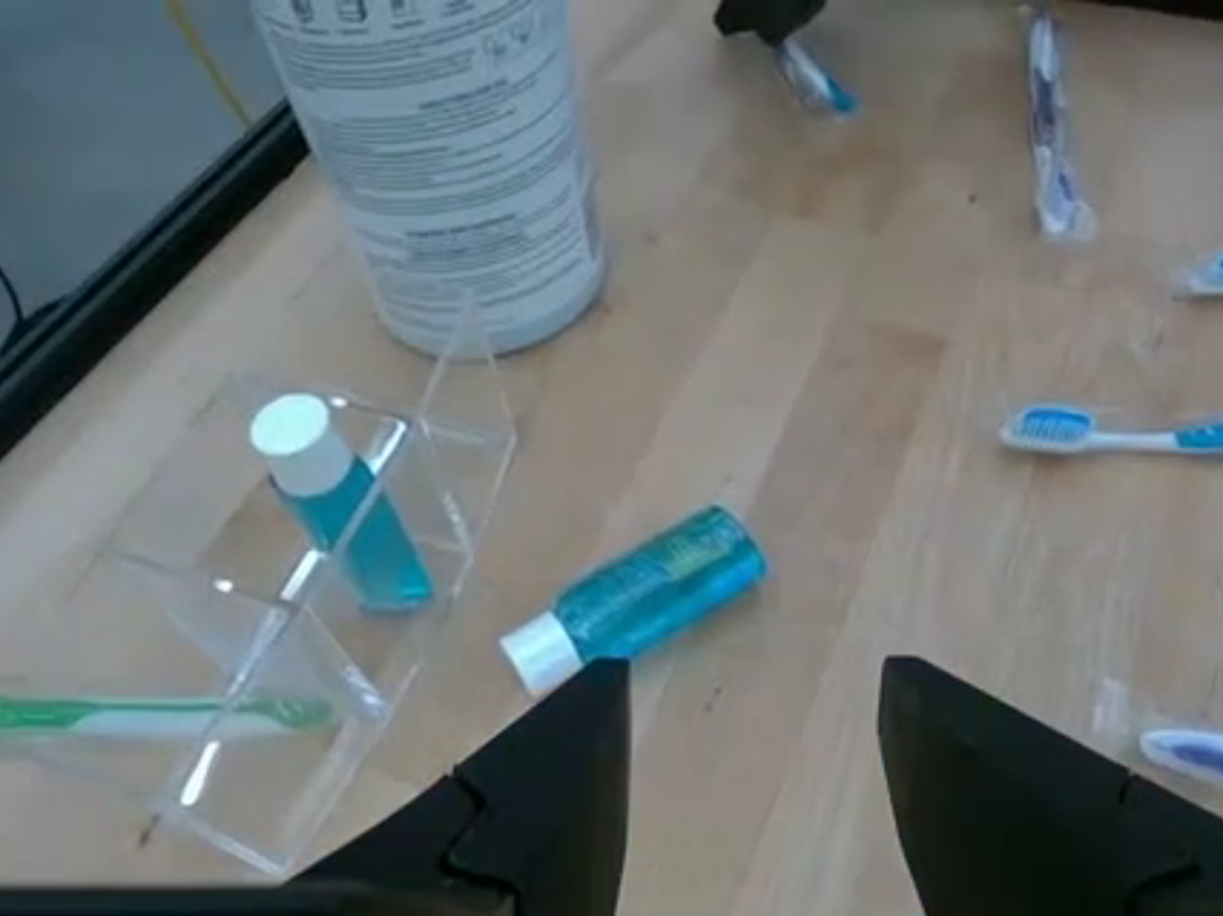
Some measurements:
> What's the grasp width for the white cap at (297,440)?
2.0 centimetres
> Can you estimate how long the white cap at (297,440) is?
2.9 centimetres
